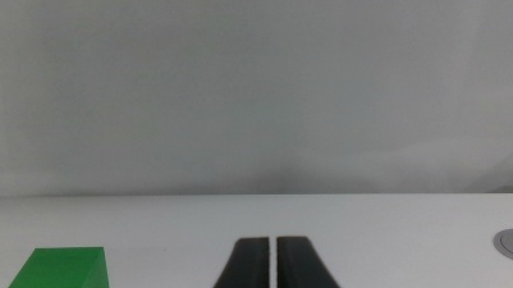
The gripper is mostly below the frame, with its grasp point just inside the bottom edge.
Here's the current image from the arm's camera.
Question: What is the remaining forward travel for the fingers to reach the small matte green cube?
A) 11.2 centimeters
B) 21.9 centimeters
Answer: B

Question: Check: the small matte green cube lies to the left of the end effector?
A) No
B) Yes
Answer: B

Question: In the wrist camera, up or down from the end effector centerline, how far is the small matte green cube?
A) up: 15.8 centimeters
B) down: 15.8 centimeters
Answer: B

